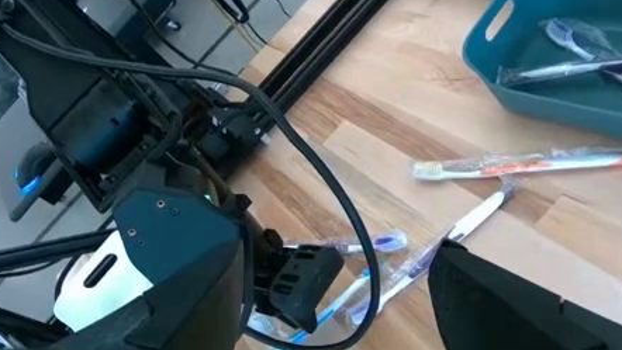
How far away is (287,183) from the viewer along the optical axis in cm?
57.4

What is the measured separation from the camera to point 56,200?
88.2 cm

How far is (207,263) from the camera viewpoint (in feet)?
0.29

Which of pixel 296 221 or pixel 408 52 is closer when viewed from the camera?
pixel 296 221

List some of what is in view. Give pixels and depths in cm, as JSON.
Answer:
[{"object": "orange brush", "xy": [535, 166], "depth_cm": 40.9}]

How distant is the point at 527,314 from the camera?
7.0cm

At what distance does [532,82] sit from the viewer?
44.3 cm

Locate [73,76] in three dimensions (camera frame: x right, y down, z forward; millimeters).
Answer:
(-161, -67, 303)

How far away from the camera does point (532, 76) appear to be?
0.44m

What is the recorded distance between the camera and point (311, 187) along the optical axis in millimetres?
549

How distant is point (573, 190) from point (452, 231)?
4.03 inches

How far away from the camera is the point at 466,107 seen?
0.49 m

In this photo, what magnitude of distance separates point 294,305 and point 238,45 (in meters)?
2.54

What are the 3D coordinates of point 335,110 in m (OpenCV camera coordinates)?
(0.031, -0.084, 0.601)

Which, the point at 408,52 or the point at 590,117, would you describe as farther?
the point at 408,52

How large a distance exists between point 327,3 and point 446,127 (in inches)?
14.44

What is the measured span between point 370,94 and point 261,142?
0.17 meters

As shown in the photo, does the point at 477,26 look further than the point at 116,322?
Yes
